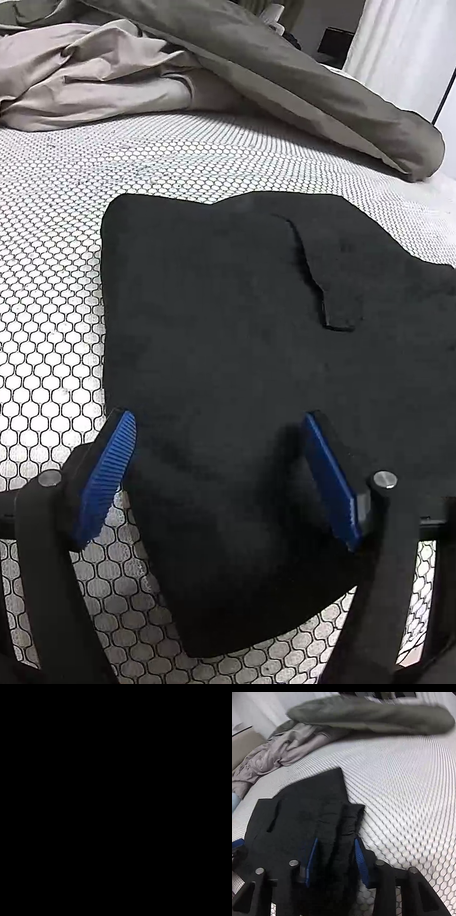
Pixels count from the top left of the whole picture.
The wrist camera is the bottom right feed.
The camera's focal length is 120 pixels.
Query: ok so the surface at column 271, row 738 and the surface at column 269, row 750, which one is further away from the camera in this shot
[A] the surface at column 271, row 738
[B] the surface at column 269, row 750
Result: [A] the surface at column 271, row 738
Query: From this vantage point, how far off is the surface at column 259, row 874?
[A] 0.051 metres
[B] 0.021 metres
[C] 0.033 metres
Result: [A] 0.051 metres
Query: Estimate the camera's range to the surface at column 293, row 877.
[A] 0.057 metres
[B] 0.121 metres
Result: [A] 0.057 metres
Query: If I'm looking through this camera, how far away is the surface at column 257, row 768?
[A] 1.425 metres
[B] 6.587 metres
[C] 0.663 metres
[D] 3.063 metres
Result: [C] 0.663 metres
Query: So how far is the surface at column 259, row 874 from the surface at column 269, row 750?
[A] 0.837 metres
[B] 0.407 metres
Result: [A] 0.837 metres
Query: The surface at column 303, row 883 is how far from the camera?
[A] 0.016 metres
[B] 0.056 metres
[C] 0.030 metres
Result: [B] 0.056 metres
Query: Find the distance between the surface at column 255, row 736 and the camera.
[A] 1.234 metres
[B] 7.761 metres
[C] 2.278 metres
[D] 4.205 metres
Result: [A] 1.234 metres
